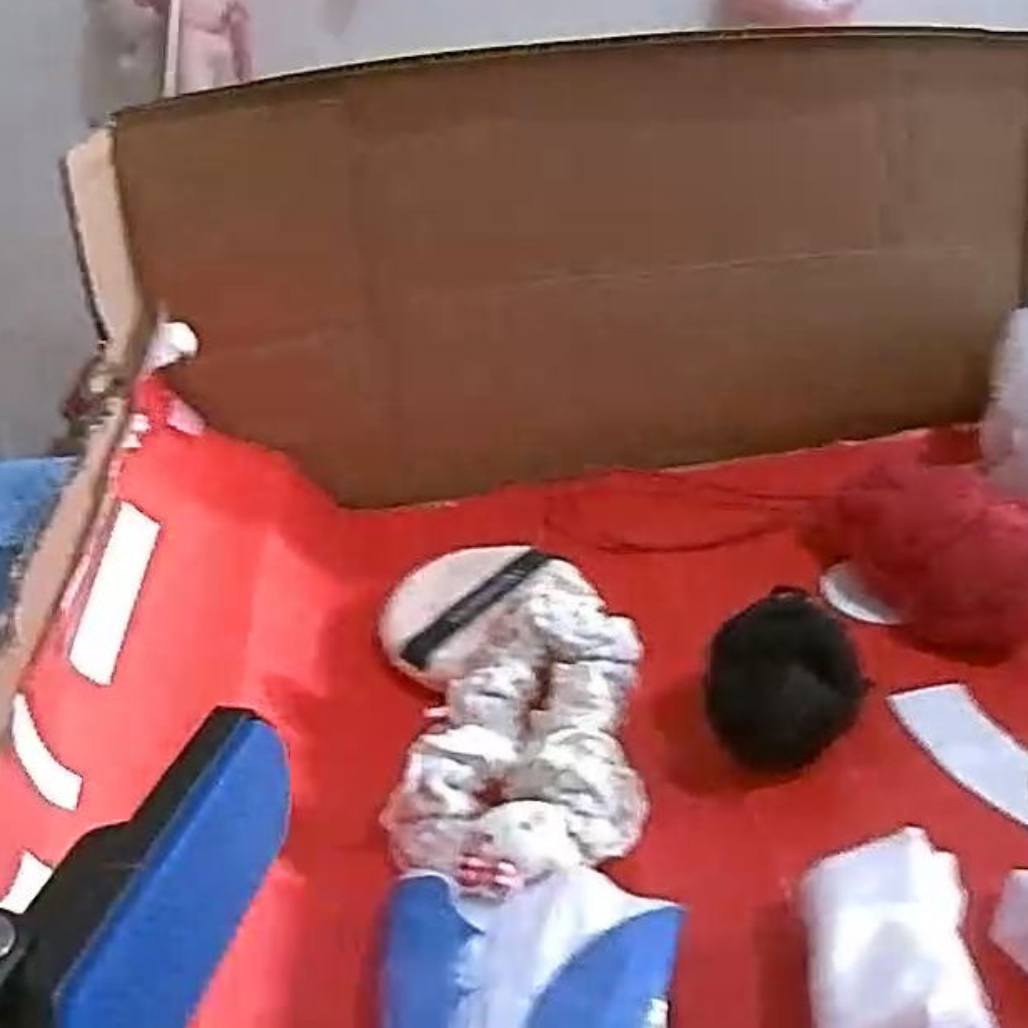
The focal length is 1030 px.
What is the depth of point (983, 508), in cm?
25.2
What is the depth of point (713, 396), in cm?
32.4
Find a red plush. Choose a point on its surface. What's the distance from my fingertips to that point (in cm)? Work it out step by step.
Where the fingertips would meet: pixel (652, 713), depth ≈ 13.1 cm
Red plush: pixel (942, 538), depth ≈ 25.1 cm
Forward = object depth - fingertip depth = 25.1 - 13.1 = 12.0 cm
Right of the fingertips ≈ 7.2 cm
Down from the fingertips ≈ -1.1 cm
Straight-line distance = √(forward² + right² + down²) = √(12.0² + 7.2² + (-1.1)²) = 14.0 cm
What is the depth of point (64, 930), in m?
0.068
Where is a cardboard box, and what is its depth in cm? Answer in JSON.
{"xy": [666, 229], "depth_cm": 29.4}
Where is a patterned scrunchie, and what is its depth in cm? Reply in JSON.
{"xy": [524, 740], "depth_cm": 20.6}
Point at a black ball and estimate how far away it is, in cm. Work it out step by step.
Location: (783, 690)
Edge pixels: (712, 728), (851, 638)
Size in pixels = √((851 - 712)² + (728 - 638)²) = 166 px
Real size ≈ 3.5 cm
Depth = focal length × real size / size in pixels = 1030 × 3.5 / 166 = 21.7 cm
